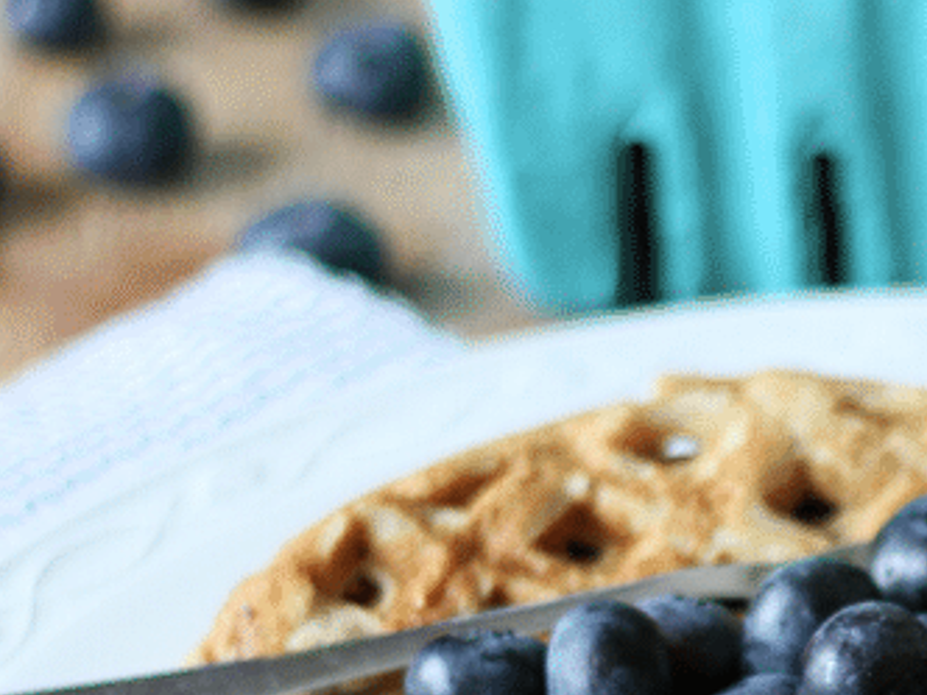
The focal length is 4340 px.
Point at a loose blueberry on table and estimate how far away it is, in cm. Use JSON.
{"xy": [319, 238], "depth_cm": 57.8}
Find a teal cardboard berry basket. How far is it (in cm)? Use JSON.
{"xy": [847, 34], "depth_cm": 54.7}
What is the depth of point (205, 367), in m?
0.551
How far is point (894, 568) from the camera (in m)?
0.451
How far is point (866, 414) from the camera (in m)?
0.485
